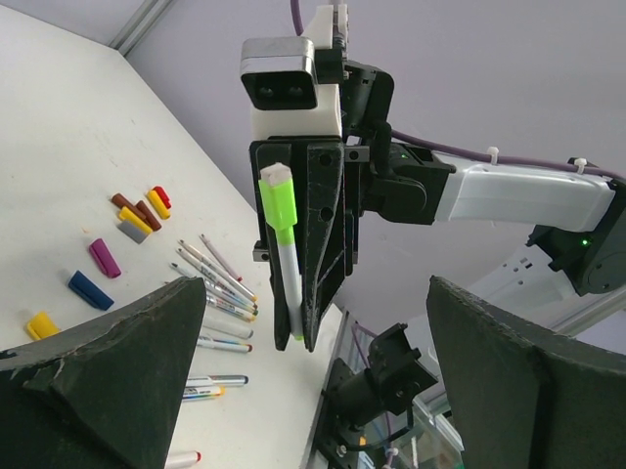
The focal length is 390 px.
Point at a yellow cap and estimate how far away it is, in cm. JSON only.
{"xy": [40, 327], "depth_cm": 27.3}
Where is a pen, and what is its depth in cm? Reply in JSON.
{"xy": [211, 248], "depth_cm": 54.2}
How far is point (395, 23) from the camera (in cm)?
69.1
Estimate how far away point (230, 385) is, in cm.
39.5
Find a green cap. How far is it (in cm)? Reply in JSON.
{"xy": [277, 181], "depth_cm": 17.2}
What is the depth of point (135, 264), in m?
0.40
